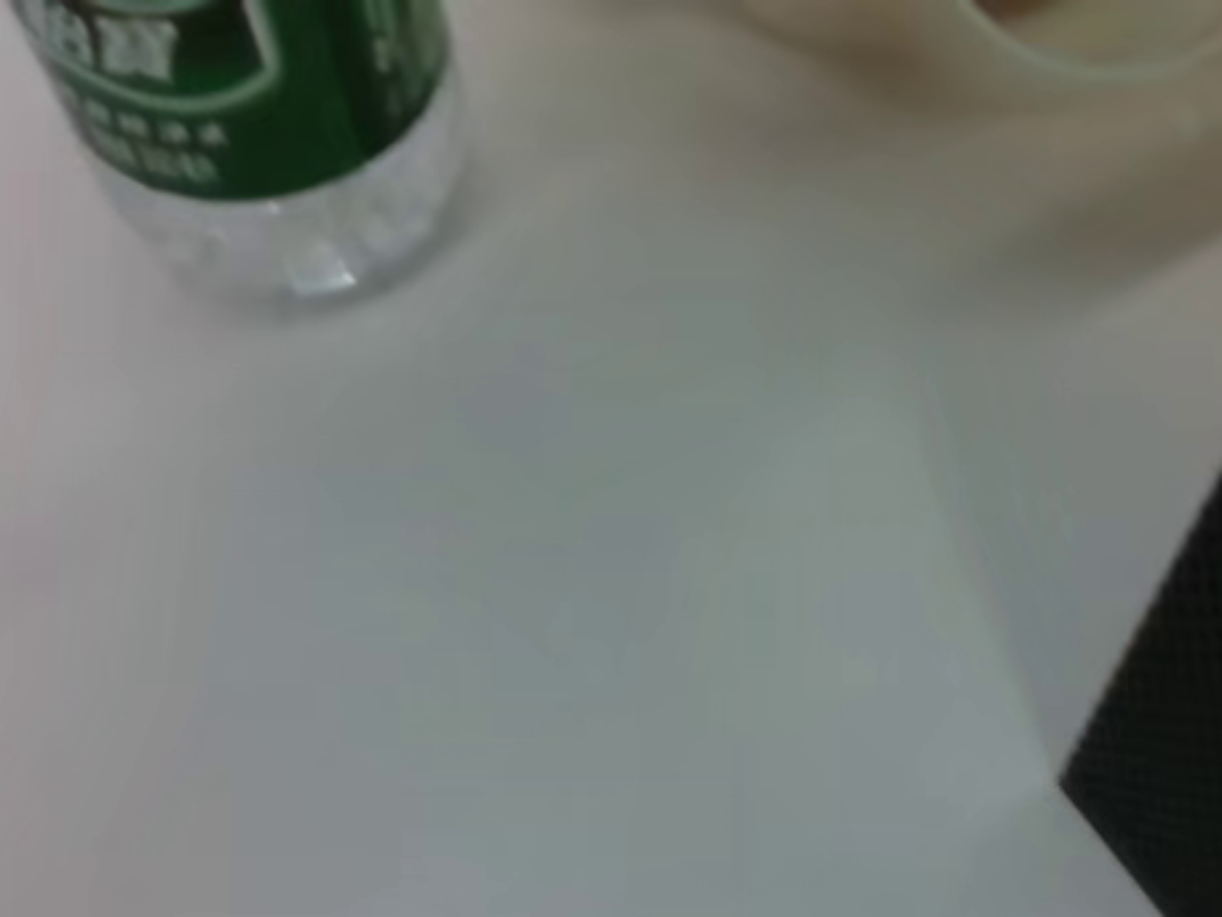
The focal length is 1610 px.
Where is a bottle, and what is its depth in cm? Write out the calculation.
Position in the image: (271, 140)
Edge pixels: (89, 149), (458, 149)
Size in the image = 458 - 89 = 369 px
Real size: about 5.4 cm
Depth = focal length * real size / size in the image = 1610 * 5.4 / 369 = 23.6 cm
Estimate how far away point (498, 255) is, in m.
0.273
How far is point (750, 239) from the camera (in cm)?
27.6
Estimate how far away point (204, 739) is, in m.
0.236
